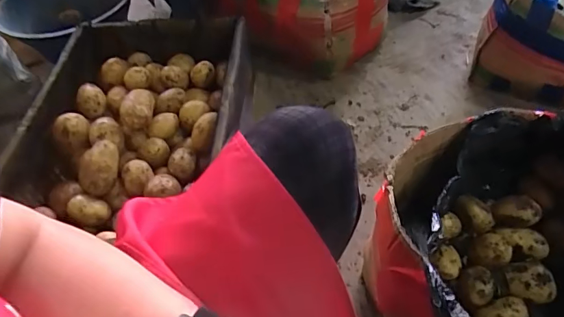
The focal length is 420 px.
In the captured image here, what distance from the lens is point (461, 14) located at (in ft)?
4.606

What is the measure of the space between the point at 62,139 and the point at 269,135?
23.88 inches

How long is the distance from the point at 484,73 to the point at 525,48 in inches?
5.77

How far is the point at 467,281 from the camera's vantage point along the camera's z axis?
0.735 m

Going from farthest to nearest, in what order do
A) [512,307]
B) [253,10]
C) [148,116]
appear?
[253,10], [148,116], [512,307]

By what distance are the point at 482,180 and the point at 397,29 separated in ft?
2.418

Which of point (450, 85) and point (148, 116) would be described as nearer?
point (148, 116)

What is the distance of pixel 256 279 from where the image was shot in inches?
16.47

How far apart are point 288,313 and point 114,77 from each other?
2.611 ft

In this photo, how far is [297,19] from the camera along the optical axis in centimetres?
104.9

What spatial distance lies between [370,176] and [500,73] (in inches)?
17.59

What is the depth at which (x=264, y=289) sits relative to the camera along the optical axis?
419mm

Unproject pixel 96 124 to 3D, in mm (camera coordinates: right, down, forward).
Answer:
(-388, -72, 901)

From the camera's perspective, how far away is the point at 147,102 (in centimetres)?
89.5

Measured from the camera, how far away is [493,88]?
111.6 cm

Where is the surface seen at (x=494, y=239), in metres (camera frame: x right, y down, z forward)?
(0.378, 0.144, 0.749)

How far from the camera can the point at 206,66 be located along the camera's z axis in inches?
38.87

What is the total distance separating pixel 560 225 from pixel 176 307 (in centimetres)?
75.8

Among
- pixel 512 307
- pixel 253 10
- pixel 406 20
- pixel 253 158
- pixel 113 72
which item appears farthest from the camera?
pixel 406 20

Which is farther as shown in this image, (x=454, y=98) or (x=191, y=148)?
(x=454, y=98)

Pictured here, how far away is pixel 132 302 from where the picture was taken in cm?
32.6

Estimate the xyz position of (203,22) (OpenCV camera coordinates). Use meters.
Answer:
(-0.197, -0.345, 1.055)

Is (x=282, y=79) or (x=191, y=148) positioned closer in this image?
(x=191, y=148)
